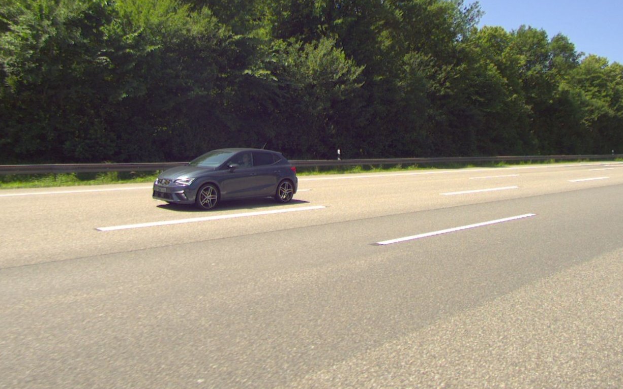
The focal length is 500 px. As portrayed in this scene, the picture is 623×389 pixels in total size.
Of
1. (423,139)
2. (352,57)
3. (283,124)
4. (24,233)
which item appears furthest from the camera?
(423,139)

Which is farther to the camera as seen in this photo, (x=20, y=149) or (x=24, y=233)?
(x=20, y=149)

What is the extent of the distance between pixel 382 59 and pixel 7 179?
2951cm

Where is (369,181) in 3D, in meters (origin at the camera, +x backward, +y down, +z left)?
(-21.80, -0.55, -2.40)

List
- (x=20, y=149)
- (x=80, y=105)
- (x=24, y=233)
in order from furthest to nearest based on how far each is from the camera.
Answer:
1. (x=80, y=105)
2. (x=20, y=149)
3. (x=24, y=233)

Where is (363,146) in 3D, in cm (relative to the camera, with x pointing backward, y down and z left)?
(-3974, -361, -394)

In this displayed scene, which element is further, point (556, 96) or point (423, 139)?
point (556, 96)

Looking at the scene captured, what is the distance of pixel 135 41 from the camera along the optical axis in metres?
22.6

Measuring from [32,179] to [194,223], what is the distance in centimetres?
1407

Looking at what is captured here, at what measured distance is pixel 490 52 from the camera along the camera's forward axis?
53.1 meters

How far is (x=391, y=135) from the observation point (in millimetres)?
41911

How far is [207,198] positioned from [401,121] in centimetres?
3271

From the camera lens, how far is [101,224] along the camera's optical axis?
29.9 feet

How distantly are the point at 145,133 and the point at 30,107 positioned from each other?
558 centimetres

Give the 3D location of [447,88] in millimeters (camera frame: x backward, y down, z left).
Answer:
(-46167, -9215, -12066)

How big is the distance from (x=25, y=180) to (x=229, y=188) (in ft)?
40.4

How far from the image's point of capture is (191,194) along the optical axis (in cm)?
1224

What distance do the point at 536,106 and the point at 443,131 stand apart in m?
22.2

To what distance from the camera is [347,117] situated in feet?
130

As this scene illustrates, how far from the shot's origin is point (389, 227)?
31.9 feet

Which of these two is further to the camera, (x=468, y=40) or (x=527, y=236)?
(x=468, y=40)

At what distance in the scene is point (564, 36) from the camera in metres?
64.0

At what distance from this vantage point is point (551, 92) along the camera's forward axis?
203 feet
